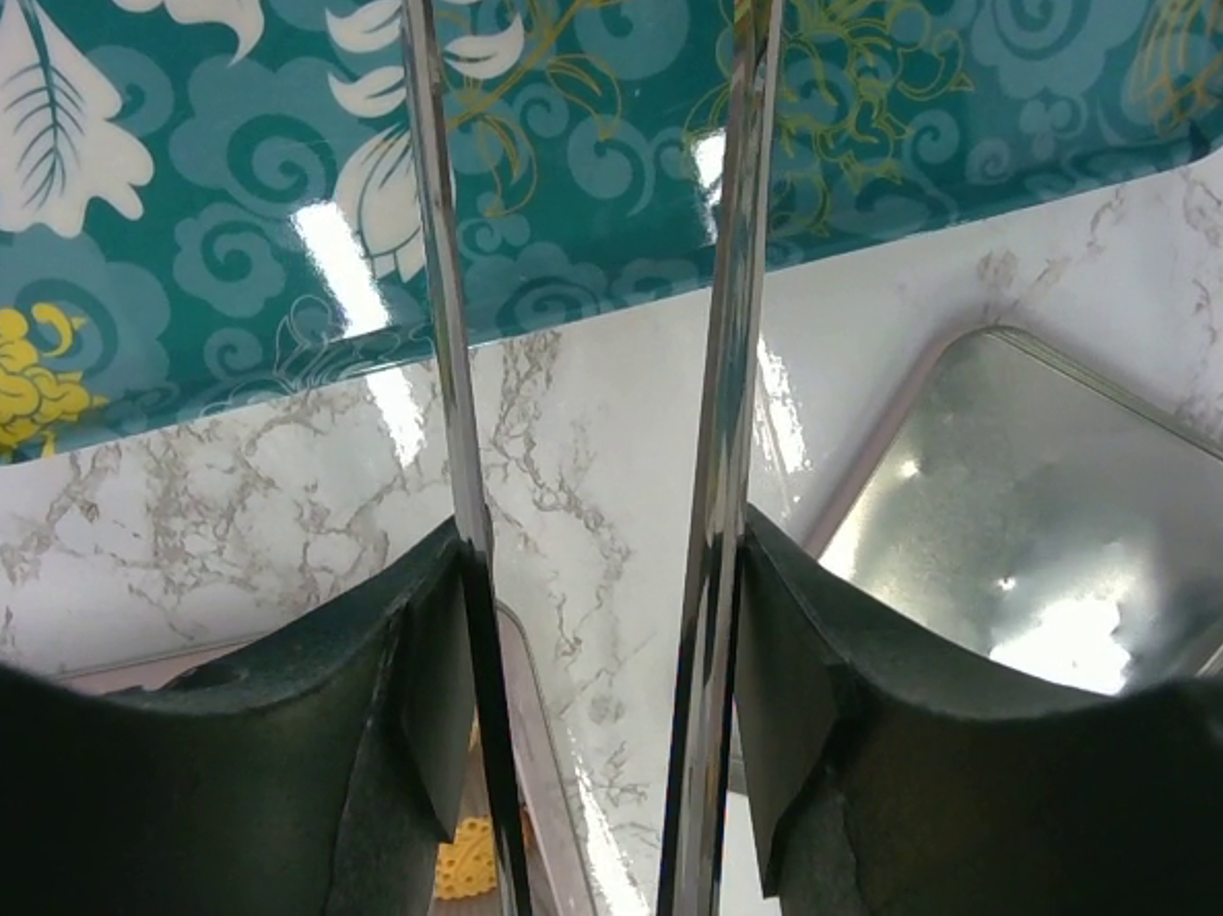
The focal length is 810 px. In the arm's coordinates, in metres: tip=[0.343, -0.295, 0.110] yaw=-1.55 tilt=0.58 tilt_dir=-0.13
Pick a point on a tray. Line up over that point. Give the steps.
Tray: at (180, 240)
Going straight down, the gripper lands at: (573, 387)
Offset right in the image ≈ -0.103 m
Offset up in the image ≈ 0.045 m
Image right, in the arm's axes = (cos(yaw), sin(yaw)) = (cos(-1.55), sin(-1.55)) = (0.021, -1.000)
Image up, in the arm's axes = (-sin(yaw), cos(yaw)) = (1.000, 0.021)
Move = offset right · image right + offset up · image up = -0.103 · (0.021, -1.000) + 0.045 · (1.000, 0.021) = (0.043, 0.104) m
New position = tip + move = (0.343, -0.295) + (0.043, 0.104) = (0.386, -0.191) m
Distance to move = √(0.043² + 0.104²) = 0.113 m
Already lined up (within 0.02 m)? 0.113 ≥ 0.02, so no
